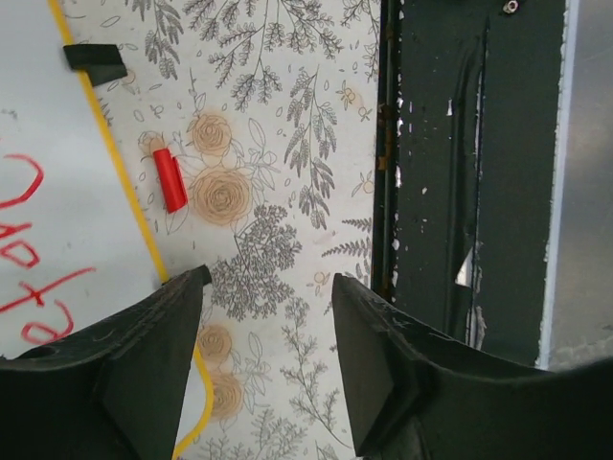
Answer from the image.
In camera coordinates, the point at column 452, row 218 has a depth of 31 centimeters.
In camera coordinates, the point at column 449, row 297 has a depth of 32 centimeters.
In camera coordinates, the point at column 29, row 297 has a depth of 19 centimeters.
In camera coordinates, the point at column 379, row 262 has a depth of 31 centimeters.
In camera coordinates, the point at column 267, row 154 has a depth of 28 centimeters.
